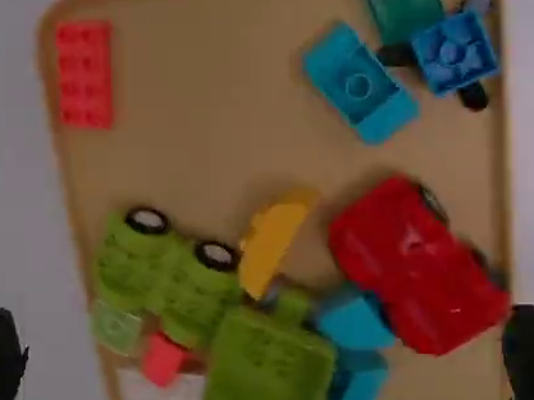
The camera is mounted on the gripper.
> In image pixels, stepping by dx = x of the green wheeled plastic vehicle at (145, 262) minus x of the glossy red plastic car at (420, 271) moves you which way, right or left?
left
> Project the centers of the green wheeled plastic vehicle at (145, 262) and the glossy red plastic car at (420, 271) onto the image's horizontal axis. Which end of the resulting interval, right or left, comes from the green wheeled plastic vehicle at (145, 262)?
left
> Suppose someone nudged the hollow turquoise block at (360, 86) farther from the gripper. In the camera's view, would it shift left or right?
right
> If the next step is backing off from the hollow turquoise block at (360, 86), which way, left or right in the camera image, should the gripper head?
left
